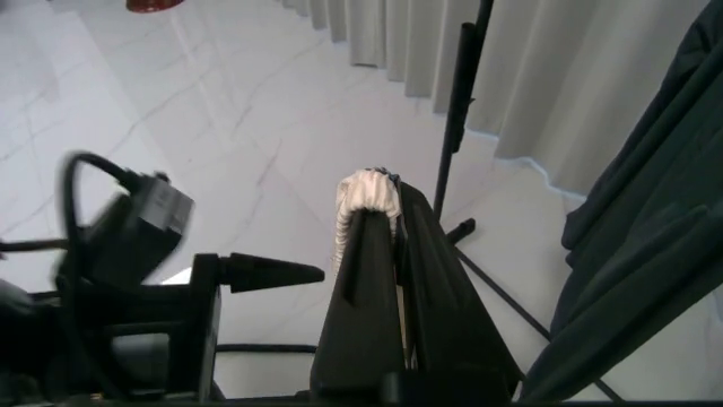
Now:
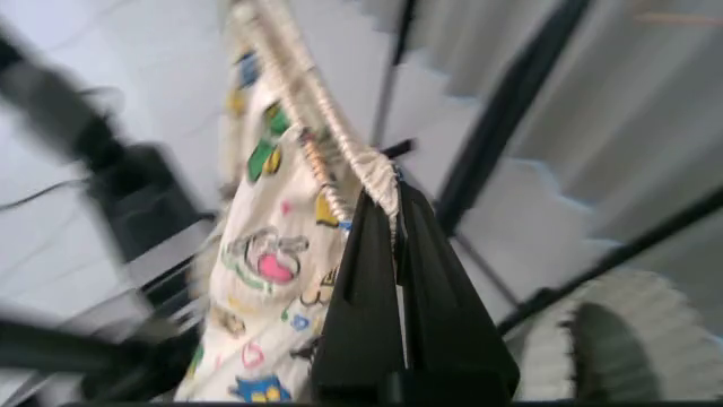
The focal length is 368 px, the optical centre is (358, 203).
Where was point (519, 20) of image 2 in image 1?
[580, 71]
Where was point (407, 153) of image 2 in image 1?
[468, 236]
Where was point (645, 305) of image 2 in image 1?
out of view
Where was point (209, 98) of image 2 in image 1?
[241, 203]
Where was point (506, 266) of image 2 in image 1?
[626, 376]
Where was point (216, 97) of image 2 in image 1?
[248, 200]
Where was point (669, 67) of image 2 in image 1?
out of view
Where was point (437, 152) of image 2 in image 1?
[503, 229]
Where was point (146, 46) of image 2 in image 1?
[175, 155]
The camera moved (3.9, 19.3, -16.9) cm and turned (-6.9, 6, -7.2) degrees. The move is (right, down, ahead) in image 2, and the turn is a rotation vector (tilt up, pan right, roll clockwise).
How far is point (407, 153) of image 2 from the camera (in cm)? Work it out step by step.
In image 1: (468, 236)
Lens distortion: small
With the camera's turn undone = (468, 236) rotated by (6.9, -6, 7.2) degrees = (425, 202)
Parallax in y = 202 − 153 = 49 px
Pixels from centre = 202 − 203 = -1 px
Depth = (focal length × move down − pixels from centre × move ahead) ÷ parallax = (368 × 19.3 − (-1) × (-16.9)) ÷ 49 = (7102.4 − 16.9) ÷ 49 = 7085.5 ÷ 49 = 144.6 cm
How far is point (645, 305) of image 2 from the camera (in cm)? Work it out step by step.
In image 1: out of view, so can't triangulate
Depth by eye ≈ 77.7 cm
